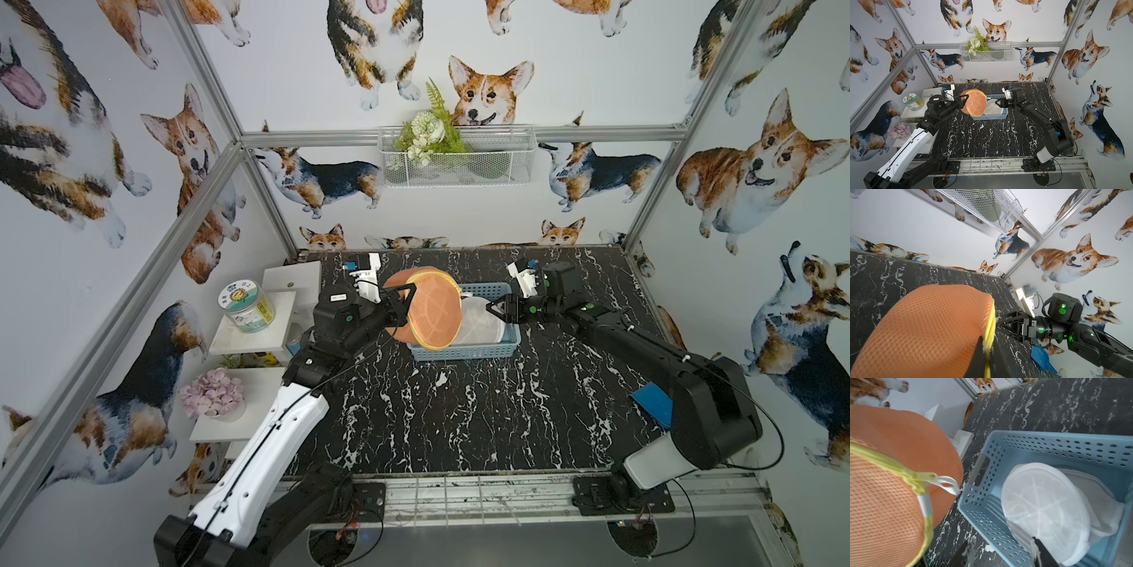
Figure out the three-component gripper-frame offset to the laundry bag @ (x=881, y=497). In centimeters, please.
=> left: 10.6 cm, up: 2.6 cm, forward: 2.3 cm
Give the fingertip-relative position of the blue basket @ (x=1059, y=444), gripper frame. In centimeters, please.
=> right: 10.8 cm, up: 3.4 cm, forward: 17.0 cm
